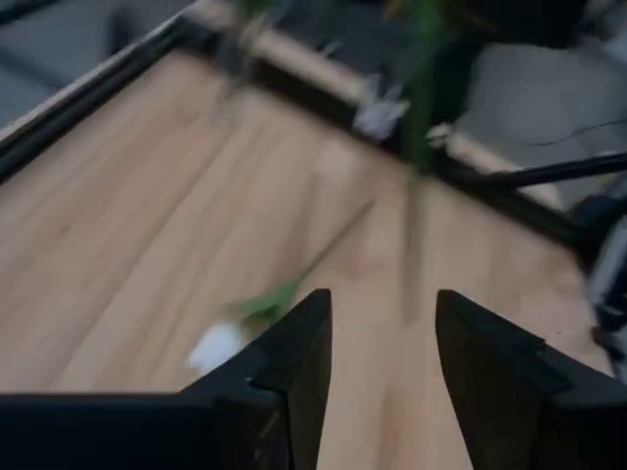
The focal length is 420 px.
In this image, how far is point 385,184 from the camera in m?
0.61

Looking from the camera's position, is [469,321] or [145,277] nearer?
[469,321]

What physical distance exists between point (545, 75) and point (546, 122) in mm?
1223

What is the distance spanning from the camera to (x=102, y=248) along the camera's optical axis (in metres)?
0.39

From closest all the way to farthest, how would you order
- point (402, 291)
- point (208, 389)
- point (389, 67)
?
point (208, 389) < point (402, 291) < point (389, 67)

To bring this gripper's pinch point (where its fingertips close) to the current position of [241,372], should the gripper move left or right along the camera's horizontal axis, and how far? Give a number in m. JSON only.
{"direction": "left", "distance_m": 0.031}

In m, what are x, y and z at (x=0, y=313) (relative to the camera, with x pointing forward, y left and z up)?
(0.323, 0.224, -0.057)

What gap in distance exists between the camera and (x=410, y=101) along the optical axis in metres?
0.61

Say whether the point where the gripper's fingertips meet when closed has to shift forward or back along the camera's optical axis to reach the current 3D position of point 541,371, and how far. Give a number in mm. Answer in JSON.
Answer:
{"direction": "back", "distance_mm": 46}

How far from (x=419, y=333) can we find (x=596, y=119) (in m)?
4.77

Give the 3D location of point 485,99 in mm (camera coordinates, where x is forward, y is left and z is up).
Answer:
(3235, -1361, 1071)

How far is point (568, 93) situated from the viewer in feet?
13.97

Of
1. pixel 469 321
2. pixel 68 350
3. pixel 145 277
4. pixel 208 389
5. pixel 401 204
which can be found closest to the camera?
pixel 208 389

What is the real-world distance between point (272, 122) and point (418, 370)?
0.38 m

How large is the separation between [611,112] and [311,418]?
565.9 cm

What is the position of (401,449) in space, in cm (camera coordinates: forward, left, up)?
(36.6, -7.8, -19.1)

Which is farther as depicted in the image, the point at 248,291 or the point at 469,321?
the point at 248,291

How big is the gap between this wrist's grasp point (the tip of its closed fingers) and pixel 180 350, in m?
0.29

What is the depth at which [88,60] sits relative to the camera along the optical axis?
6.057 ft

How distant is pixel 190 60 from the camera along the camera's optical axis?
2.009ft

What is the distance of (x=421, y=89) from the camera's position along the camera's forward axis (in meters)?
0.58

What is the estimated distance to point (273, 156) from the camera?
55.1 centimetres

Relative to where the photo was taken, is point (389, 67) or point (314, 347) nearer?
point (314, 347)

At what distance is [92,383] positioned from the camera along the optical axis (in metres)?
0.32

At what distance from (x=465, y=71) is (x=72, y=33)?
6.441 feet

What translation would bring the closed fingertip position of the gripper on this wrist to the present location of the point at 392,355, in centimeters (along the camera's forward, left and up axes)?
(31.7, -6.1, -10.3)

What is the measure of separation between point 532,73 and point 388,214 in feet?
14.81
